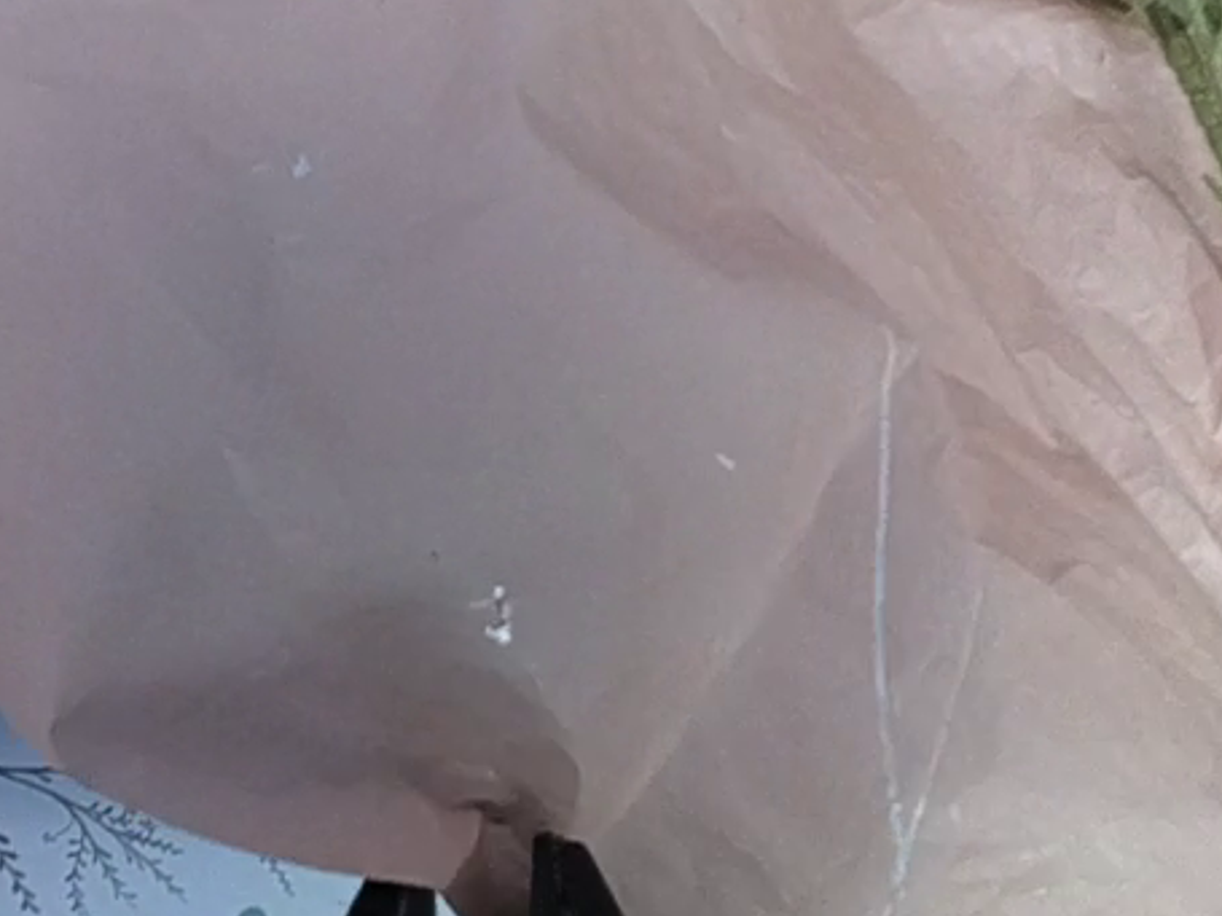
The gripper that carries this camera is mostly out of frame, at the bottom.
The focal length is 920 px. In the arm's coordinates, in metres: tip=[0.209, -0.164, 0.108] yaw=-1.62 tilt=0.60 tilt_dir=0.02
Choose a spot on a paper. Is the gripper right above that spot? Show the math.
Paper: at (508, 157)
Spot straight below the gripper: (502, 757)
Gap right in the image ≈ 0.002 m
Gap up in the image ≈ 0.121 m
Image right, in the arm's axes = (cos(yaw), sin(yaw)) = (cos(-1.62), sin(-1.62)) = (-0.049, -0.999)
Image up, in the arm's axes = (-sin(yaw), cos(yaw)) = (0.999, -0.049)
Move = gap right × image right + gap up × image up = 0.002 × (-0.049, -0.999) + 0.121 × (0.999, -0.049) = (0.121, -0.008) m
New position = tip + move = (0.209, -0.164) + (0.121, -0.008) = (0.330, -0.172) m
Length of the move = √(0.121² + (-0.008)²) = 0.121 m
Lined up (within 0.02 m)? 0.121 ≥ 0.02, so no
